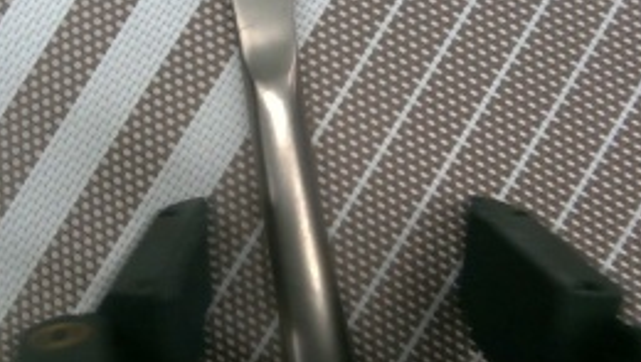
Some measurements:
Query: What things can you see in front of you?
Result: A metal utensil handle, a striped mat and dark gripper fingers.
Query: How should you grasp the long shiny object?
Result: Close your fingers across its narrow sides.
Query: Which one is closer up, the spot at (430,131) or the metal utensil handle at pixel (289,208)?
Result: The metal utensil handle at pixel (289,208).
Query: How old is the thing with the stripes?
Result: I can't tell its age from the photo.
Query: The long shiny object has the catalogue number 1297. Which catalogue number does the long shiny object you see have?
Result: 1297
